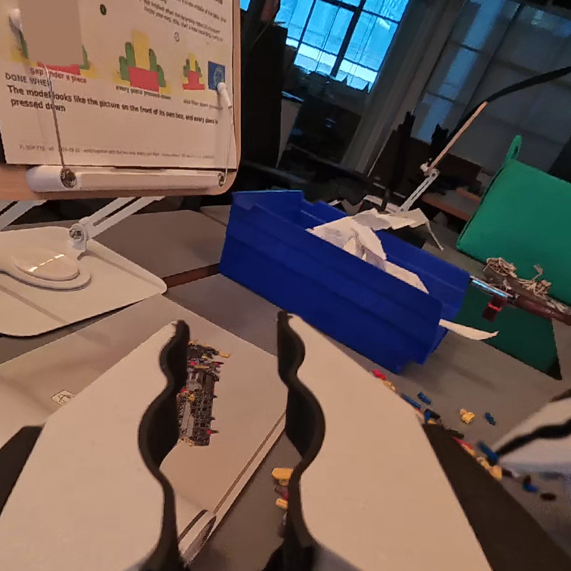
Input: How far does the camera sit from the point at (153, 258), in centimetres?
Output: 63.4 centimetres or so.
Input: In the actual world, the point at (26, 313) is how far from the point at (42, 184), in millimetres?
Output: Straight line: 133 millimetres.
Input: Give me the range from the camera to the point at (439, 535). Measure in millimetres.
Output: Around 71 millimetres.
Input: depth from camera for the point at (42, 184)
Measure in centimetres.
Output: I'd estimate 33.3 centimetres.
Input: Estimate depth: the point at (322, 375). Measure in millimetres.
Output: It's 108 millimetres away.
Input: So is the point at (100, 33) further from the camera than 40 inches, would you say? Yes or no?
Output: no
